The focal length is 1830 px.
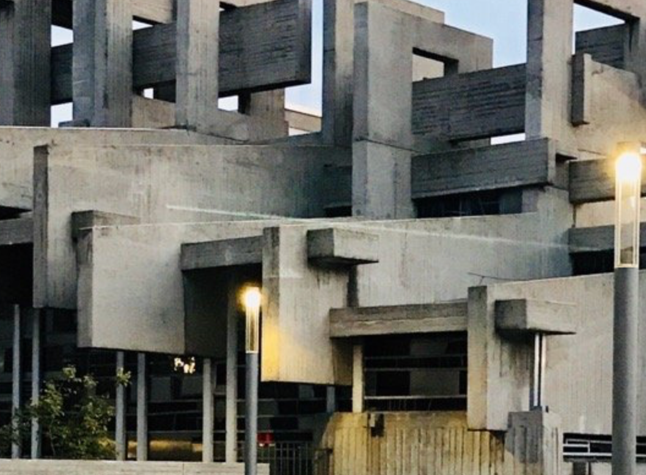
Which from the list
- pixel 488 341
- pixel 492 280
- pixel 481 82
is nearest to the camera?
pixel 488 341

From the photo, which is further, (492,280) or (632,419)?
(492,280)

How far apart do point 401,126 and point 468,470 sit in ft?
40.0

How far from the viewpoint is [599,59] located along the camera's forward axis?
42537 mm

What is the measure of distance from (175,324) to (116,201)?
322 centimetres

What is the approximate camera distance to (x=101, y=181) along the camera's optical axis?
3410 cm

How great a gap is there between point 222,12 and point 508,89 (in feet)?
27.1

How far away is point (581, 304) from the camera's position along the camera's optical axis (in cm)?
3027

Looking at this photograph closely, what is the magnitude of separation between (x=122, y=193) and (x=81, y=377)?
416 centimetres

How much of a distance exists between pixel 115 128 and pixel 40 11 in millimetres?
6636

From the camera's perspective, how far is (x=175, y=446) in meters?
35.7

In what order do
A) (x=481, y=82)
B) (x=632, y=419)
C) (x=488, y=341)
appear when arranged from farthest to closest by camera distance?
(x=481, y=82)
(x=488, y=341)
(x=632, y=419)

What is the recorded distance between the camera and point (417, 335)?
31.3 m

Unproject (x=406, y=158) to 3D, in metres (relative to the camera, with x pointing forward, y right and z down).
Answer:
(40.33, 1.84, -1.73)

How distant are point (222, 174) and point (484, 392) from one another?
33.5 ft

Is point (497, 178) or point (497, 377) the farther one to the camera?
point (497, 178)

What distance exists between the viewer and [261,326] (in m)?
30.7

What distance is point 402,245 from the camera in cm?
3218

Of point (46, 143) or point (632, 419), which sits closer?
point (632, 419)

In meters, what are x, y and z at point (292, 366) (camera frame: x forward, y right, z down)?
(30.32, -0.51, 2.14)

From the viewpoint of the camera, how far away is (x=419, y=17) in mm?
41854

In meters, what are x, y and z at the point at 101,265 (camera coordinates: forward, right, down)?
(31.10, -3.77, 0.48)

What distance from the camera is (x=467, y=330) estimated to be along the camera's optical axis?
2896 cm
